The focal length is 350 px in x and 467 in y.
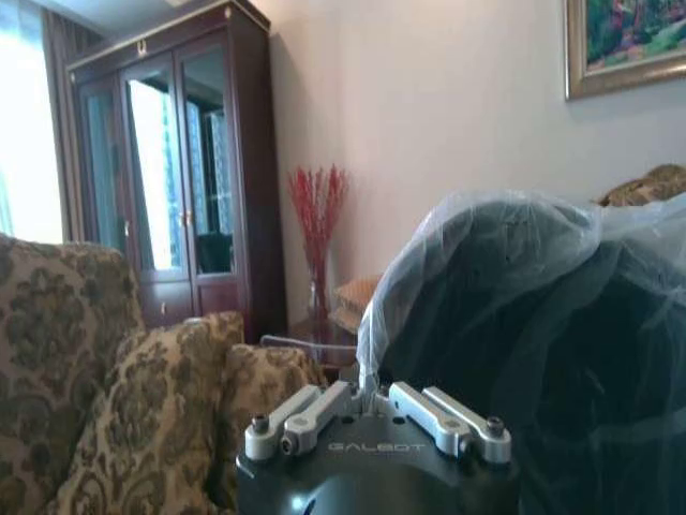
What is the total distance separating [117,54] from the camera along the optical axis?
8.165ft

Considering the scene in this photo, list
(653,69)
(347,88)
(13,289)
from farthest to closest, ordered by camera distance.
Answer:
(347,88) → (653,69) → (13,289)

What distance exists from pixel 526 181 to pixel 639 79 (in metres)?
0.63

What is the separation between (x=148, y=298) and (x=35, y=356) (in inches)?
66.57

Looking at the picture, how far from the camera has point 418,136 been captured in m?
2.21

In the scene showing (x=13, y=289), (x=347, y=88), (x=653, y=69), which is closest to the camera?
(x=13, y=289)

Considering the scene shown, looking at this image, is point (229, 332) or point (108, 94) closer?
point (229, 332)

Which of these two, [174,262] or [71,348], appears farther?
[174,262]

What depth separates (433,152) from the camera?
2.17 metres

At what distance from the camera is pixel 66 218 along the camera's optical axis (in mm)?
2687

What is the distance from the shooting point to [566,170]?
75.53 inches

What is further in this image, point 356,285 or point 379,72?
point 379,72

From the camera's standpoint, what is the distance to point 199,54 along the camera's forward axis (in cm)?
225.1

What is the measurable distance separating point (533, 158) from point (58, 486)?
229.4 centimetres

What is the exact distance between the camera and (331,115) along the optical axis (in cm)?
241.1

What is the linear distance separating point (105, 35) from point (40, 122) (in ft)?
2.58

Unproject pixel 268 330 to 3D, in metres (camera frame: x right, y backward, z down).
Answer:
(-0.532, -2.369, 0.363)

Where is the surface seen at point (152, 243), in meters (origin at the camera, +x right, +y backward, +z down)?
(-1.423, -2.544, -0.092)

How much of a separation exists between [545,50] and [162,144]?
247.6 cm

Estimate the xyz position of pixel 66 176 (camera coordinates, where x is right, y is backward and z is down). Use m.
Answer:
(-2.180, -2.696, -0.486)

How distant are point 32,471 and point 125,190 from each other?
6.715ft

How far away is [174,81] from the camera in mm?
2342

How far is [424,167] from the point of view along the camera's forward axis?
7.211 ft
